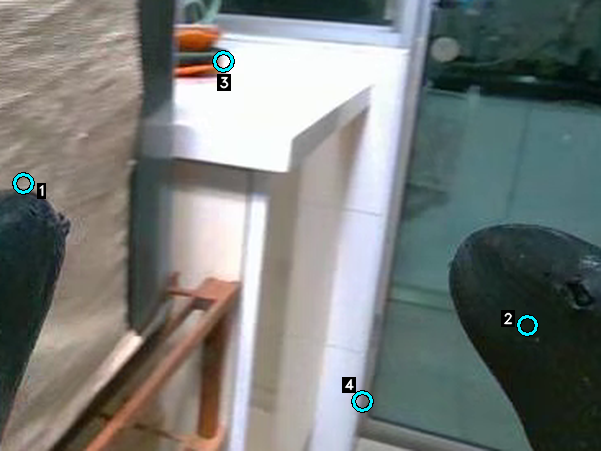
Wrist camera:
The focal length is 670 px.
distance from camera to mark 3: 1025 mm
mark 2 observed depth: 87 mm
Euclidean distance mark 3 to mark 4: 650 mm
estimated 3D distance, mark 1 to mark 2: 271 mm
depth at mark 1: 303 mm
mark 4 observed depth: 1235 mm
